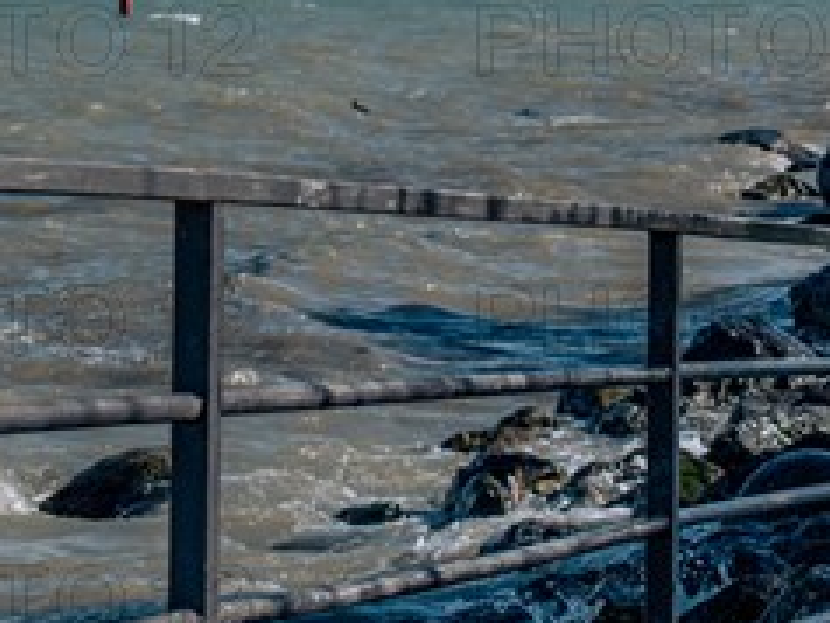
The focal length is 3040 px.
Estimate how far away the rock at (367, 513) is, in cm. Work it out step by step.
Edges: (334, 520), (405, 509)
Real span ~ 35.2 cm
Span in the image = sqrt((405 - 334)**2 + (520 - 509)**2) = 72 px
Distance = focal length * real span / span in the image = 3040 * 35.2 / 72 = 1486.2 cm
